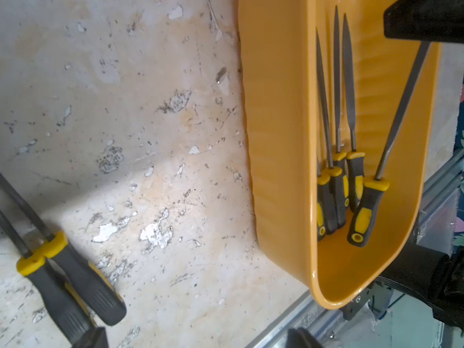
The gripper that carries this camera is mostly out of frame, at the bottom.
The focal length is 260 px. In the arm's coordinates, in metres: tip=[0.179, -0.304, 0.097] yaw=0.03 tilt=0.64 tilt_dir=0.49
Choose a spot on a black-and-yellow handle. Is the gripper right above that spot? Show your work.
Black-and-yellow handle: pixel (376, 187)
Going straight down, the gripper lands at: (126, 252)
Offset right in the picture ≈ 0.200 m
Offset up in the picture ≈ 0.027 m
Picture right, in the arm's axes = (cos(yaw), sin(yaw)) = (cos(0.03), sin(0.03)) = (1.000, 0.030)
Picture up, in the arm's axes = (-sin(yaw), cos(yaw)) = (-0.030, 1.000)
Move = offset right × picture right + offset up × picture up = 0.200 × (1.000, 0.030) + 0.027 × (-0.030, 1.000) = (0.199, 0.033) m
New position = tip + move = (0.179, -0.304) + (0.199, 0.033) = (0.378, -0.271) m
Distance to move = √(0.199² + 0.033²) = 0.202 m
Lined up (within 0.02 m)? 0.202 ≥ 0.02, so no
